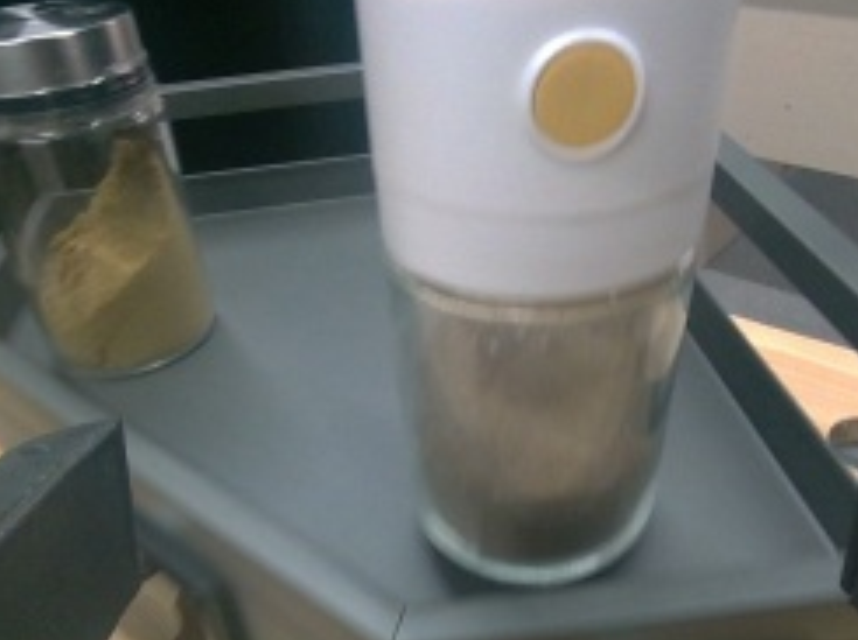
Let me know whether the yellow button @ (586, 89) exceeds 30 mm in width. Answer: no
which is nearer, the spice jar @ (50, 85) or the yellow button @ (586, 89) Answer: the yellow button
